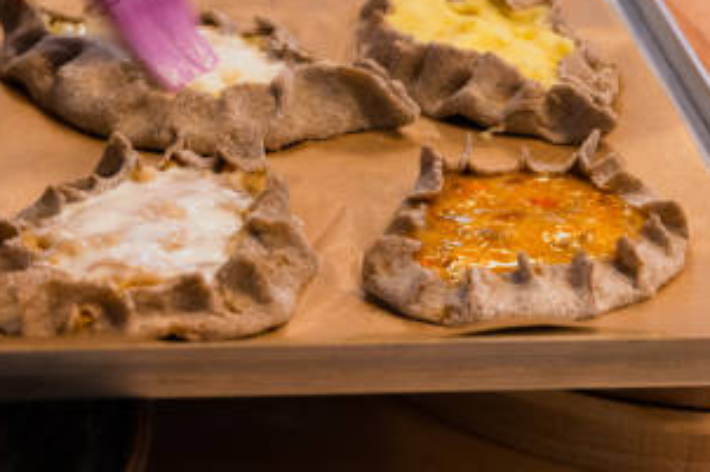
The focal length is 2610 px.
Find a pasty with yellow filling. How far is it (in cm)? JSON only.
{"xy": [485, 57], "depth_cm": 88.4}
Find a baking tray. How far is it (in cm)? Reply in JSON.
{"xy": [666, 48], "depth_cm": 92.0}
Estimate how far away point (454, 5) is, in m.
0.935
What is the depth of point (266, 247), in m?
0.792
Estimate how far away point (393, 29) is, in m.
0.909
